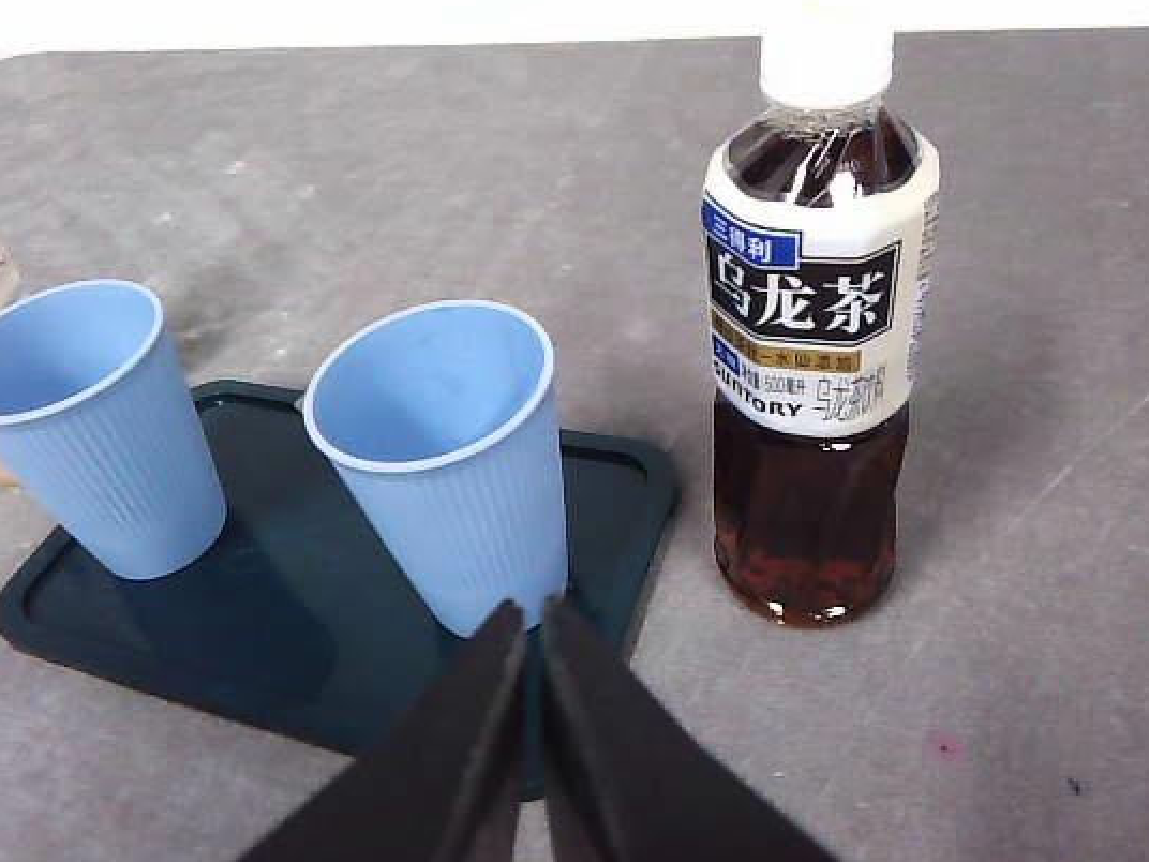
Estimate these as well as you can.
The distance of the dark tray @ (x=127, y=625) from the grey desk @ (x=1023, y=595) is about three hundred forty millimetres.
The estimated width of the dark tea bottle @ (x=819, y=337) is fifty-four millimetres.
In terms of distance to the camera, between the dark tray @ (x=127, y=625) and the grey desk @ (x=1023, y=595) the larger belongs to the dark tray.
